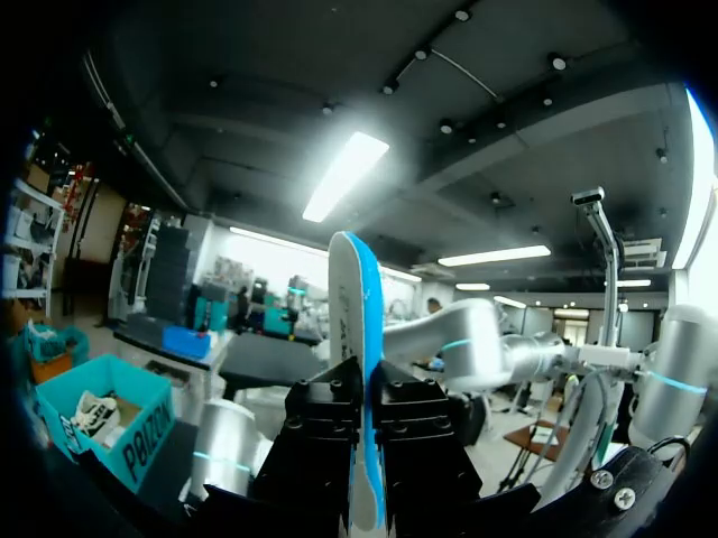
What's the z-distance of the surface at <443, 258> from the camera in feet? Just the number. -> 14.3
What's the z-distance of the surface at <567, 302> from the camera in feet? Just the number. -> 12.5
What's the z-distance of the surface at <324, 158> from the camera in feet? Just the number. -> 8.9
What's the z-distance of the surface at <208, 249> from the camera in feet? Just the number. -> 13.4
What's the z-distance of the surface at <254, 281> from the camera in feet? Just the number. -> 13.7
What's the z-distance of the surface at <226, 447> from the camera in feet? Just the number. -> 0.8
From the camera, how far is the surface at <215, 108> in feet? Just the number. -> 6.1
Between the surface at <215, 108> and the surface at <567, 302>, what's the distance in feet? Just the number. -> 23.0
